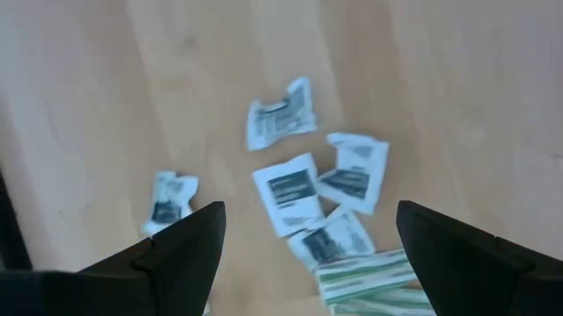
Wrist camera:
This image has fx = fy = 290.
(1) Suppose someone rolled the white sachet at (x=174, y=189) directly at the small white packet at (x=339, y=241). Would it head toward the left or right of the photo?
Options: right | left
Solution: right
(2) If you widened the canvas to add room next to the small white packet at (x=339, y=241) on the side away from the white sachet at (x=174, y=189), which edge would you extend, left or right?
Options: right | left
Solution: right
